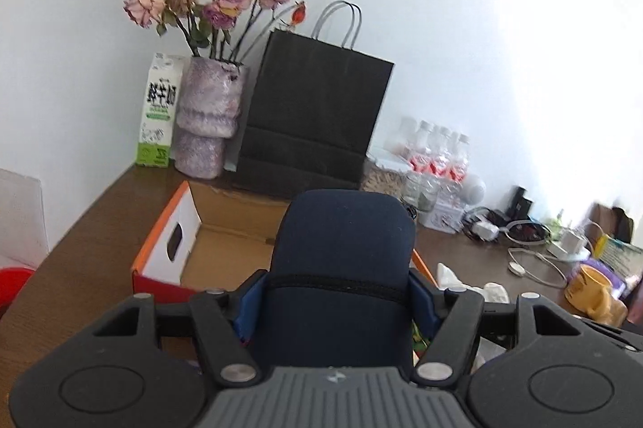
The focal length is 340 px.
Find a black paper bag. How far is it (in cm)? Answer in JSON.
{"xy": [319, 93], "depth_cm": 64.1}
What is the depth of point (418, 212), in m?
0.740
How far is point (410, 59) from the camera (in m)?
0.747
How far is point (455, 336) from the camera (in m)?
0.074
